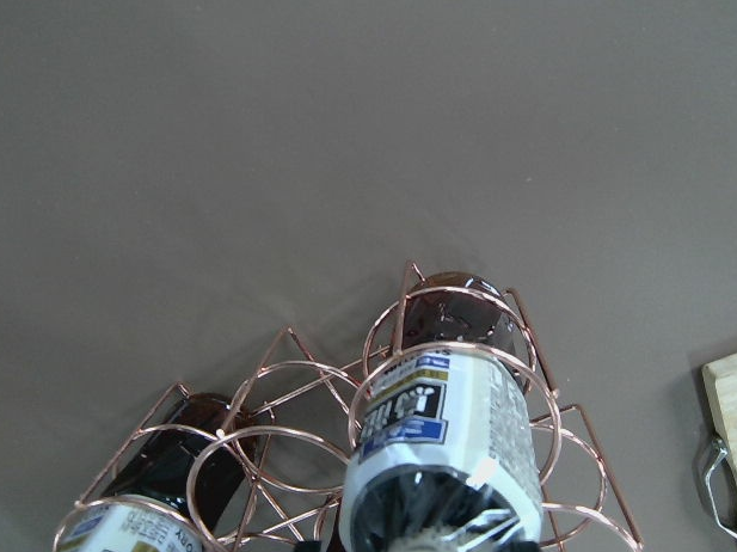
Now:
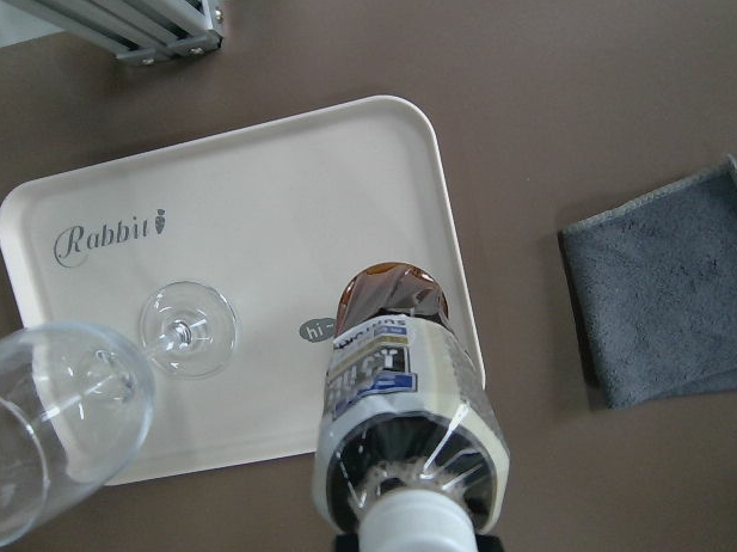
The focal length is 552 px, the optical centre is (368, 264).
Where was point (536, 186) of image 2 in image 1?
out of view
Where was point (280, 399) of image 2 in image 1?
out of view
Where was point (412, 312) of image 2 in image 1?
moved
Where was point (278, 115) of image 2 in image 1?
out of view
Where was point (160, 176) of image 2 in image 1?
out of view
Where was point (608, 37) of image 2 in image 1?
out of view
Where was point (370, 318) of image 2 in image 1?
moved
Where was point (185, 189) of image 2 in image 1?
out of view
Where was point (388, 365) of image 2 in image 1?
moved
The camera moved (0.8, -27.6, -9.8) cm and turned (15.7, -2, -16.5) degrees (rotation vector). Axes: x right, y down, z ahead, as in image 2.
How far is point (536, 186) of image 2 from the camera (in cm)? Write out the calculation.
Match in image 1: out of view, so can't triangulate
Depth ≈ 35.6 cm
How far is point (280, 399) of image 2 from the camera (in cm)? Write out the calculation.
Match in image 1: out of view, so can't triangulate
Depth ≈ 38.8 cm
